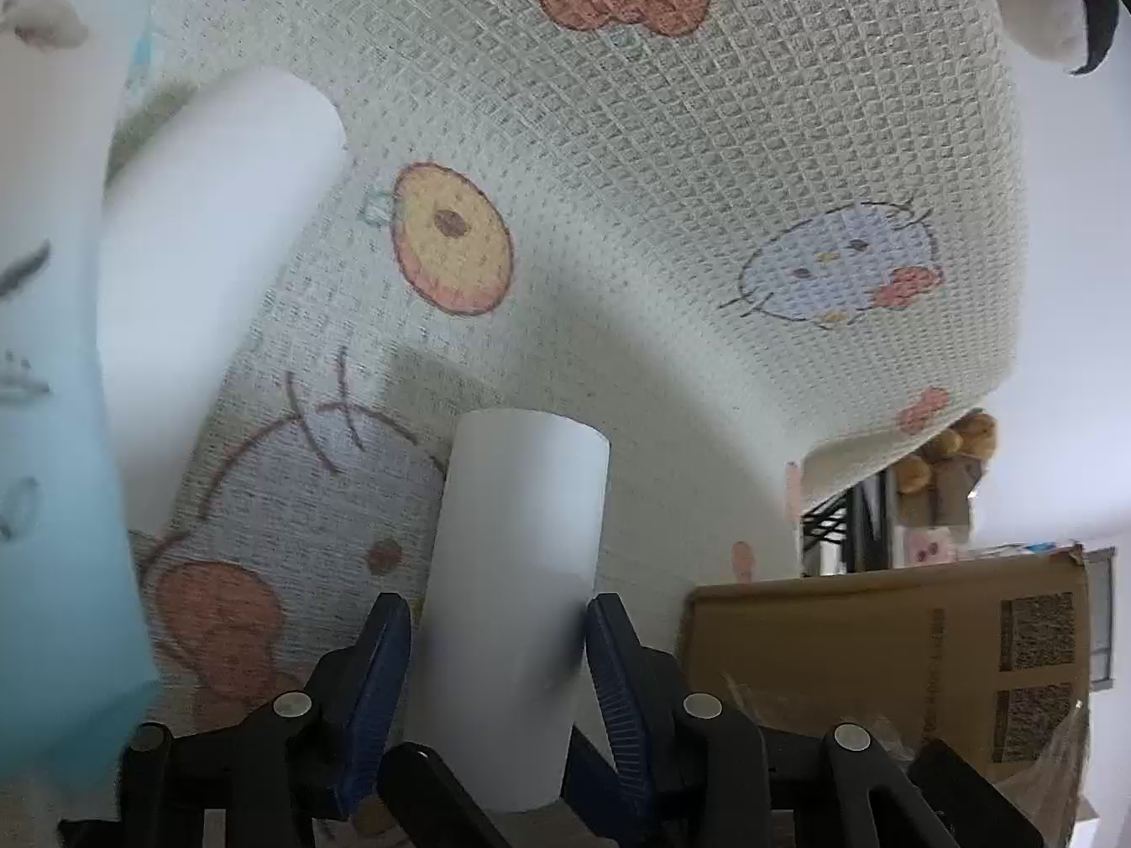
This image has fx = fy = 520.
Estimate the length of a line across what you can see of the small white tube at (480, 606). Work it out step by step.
True span ≈ 3.4 cm
Edge pixels: (426, 598), (582, 622)
Span in the image = √((582 - 426)² + (622 - 598)²) = 158 px
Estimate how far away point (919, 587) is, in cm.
13.8
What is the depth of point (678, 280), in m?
0.230
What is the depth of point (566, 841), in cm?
14.9
